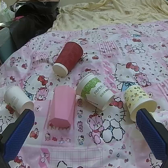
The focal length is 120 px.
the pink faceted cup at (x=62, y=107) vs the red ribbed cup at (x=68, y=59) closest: the pink faceted cup
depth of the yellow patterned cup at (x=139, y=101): 0.240 meters
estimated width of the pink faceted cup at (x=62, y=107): 0.060 meters
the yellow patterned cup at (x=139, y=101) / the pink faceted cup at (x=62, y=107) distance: 0.175 meters
